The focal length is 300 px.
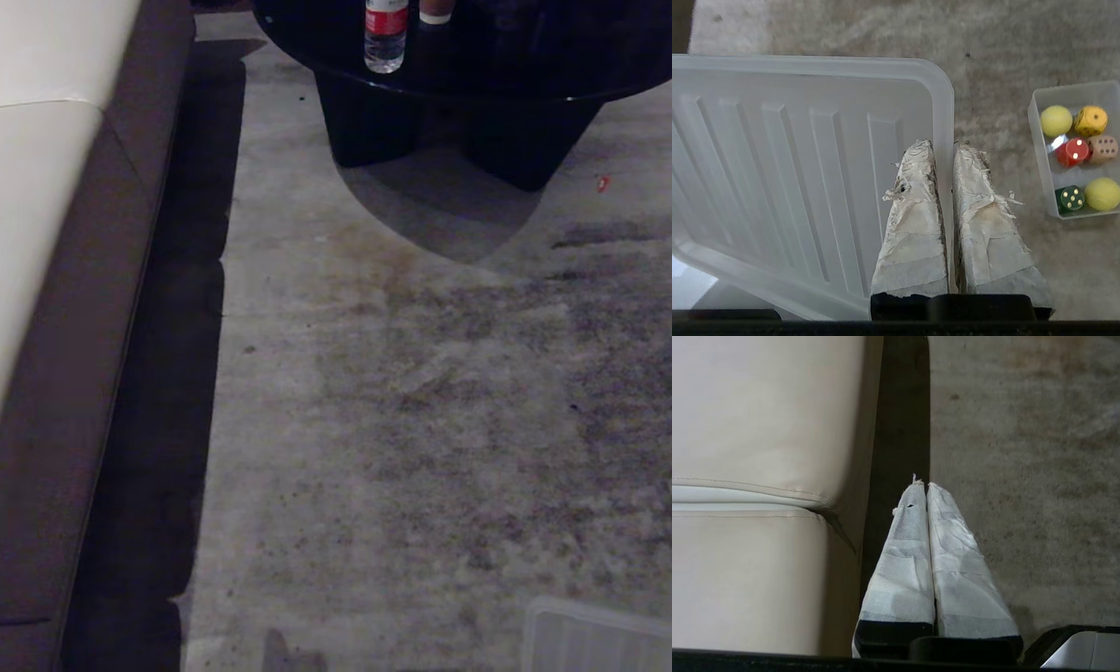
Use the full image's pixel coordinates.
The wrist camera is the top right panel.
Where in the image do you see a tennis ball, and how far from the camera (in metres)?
(1056, 121), 0.603 metres

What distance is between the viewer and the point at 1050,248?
60.9cm

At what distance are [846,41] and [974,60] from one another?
12.96 inches

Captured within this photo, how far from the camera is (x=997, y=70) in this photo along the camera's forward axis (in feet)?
2.338

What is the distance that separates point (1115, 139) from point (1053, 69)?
21.9 centimetres

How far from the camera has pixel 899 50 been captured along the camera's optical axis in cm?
75.9

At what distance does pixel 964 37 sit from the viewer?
74.4cm

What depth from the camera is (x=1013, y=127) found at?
0.676 meters

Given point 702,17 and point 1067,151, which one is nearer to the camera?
point 1067,151

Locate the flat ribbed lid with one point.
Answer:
[757, 163]

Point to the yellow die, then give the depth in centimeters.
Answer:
[1091, 121], 59.9 centimeters

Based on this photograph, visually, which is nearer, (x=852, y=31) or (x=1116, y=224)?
(x=1116, y=224)

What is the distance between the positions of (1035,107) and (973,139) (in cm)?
14.6

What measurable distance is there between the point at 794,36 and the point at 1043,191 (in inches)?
28.63

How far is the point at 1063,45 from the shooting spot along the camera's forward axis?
70.6 centimetres

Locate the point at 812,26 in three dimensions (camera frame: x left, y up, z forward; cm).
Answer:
(21.7, 37.2, 81.0)

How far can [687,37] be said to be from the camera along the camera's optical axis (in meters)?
0.850

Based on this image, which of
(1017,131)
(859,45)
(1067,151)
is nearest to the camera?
(1067,151)

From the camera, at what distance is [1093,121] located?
0.597 metres

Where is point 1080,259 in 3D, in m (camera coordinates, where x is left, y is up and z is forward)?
(-0.383, -0.190, 0.596)
